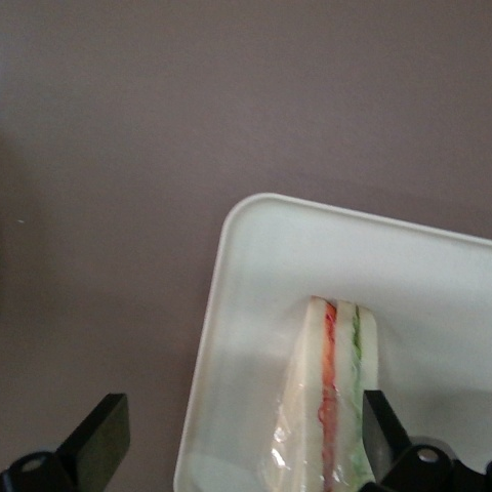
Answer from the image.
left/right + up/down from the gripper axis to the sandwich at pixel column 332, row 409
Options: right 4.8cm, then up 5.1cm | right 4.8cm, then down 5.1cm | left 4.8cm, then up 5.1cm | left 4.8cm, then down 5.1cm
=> right 4.8cm, then down 5.1cm
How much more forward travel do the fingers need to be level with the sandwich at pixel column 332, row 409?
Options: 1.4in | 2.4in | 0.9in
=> 2.4in
